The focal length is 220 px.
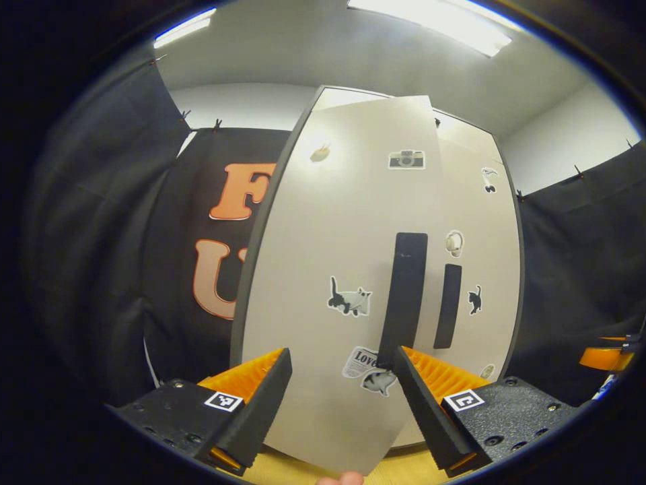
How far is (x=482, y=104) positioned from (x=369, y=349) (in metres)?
2.251

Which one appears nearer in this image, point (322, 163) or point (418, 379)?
point (418, 379)

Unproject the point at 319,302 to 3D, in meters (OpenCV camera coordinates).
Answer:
(-0.005, 0.088, 0.272)

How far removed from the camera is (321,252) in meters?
0.289

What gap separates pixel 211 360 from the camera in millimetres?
675

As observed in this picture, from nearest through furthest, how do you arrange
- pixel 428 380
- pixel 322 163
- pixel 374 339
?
pixel 428 380 → pixel 374 339 → pixel 322 163

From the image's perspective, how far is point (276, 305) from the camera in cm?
28.2

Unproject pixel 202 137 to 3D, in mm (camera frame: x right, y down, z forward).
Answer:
(-623, -594, 835)

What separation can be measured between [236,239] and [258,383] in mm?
724

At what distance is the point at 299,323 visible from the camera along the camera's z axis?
0.886 feet

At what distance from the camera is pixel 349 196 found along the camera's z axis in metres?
0.300

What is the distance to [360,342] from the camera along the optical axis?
0.817 feet

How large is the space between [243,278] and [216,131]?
989 millimetres

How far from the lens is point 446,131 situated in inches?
15.70

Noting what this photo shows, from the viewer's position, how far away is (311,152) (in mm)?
342

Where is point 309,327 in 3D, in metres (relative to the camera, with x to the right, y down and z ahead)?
(-0.020, 0.127, 0.267)

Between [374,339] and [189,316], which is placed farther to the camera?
[189,316]

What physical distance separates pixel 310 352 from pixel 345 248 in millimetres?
169

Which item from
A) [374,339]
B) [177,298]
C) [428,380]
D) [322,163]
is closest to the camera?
[428,380]

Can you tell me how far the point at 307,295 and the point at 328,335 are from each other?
0.222 ft

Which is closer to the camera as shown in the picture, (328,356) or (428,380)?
(428,380)

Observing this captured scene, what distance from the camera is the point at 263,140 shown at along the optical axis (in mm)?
861

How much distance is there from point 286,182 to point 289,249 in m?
0.127
